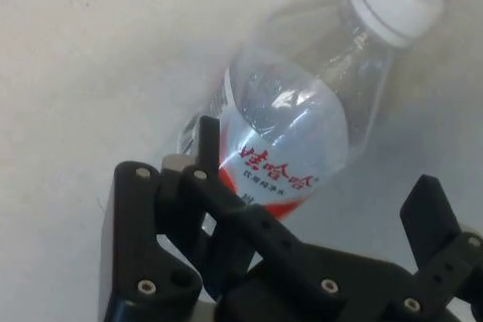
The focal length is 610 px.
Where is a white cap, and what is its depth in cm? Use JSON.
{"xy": [398, 16], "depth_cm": 21.5}
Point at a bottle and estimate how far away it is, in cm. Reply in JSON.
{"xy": [295, 100], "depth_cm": 24.3}
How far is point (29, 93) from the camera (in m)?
0.317
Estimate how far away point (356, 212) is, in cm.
37.0
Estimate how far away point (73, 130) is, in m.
0.336
